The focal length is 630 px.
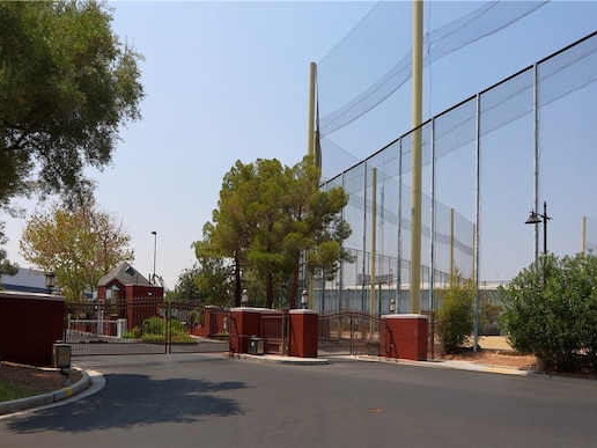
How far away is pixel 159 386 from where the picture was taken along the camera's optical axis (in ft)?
49.4

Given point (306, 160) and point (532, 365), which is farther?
point (306, 160)

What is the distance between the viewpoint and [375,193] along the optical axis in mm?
37159

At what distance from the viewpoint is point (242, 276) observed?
44.4 meters

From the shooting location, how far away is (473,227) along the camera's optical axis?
98.0 feet

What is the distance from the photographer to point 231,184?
127 feet

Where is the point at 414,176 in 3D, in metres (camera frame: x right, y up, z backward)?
(5.69, 2.32, -31.14)

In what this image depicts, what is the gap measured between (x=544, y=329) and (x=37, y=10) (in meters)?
16.4

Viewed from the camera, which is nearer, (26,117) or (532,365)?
(26,117)

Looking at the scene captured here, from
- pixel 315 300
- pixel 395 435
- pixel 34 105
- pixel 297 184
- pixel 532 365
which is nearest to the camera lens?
pixel 395 435

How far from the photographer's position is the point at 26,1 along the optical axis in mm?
12810

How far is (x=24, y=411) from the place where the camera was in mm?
11040

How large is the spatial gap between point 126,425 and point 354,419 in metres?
3.68

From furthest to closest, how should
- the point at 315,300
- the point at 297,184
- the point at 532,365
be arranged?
the point at 315,300, the point at 297,184, the point at 532,365

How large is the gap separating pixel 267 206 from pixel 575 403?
23296 millimetres

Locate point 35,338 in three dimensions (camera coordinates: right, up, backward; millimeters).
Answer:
(-7590, -3304, -17936)

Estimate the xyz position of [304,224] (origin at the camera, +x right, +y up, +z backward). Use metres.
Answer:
(0.35, 0.00, -34.82)

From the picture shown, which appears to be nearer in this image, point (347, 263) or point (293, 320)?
point (293, 320)

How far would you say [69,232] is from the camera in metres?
46.4

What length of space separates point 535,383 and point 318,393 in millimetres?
7025

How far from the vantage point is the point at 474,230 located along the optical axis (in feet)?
98.6

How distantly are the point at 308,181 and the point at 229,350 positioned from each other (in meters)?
12.6

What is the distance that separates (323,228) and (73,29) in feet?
78.5
